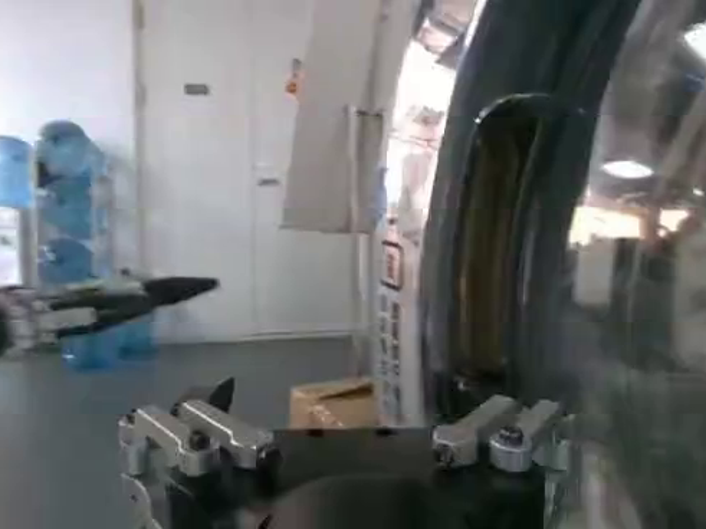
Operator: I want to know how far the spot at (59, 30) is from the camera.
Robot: 2.46 meters
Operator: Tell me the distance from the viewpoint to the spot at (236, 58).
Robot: 2.70 meters
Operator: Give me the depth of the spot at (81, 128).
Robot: 2.49 meters
